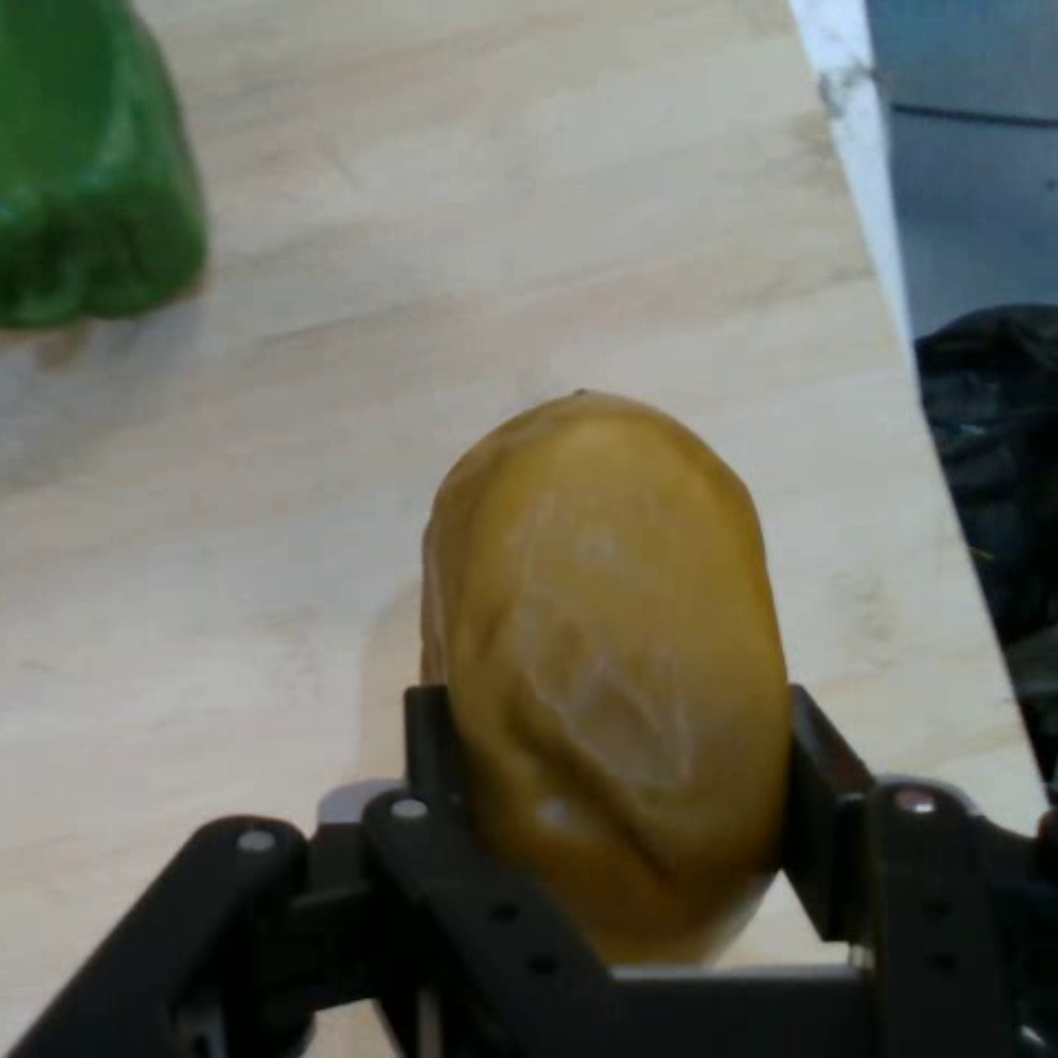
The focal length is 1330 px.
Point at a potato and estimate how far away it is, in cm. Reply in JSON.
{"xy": [607, 660], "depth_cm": 15.9}
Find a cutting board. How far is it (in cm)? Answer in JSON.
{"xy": [314, 486], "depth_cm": 34.6}
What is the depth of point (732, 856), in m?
0.155
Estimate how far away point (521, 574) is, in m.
0.164
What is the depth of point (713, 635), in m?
0.165
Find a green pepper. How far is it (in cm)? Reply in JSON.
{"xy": [47, 157], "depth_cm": 29.5}
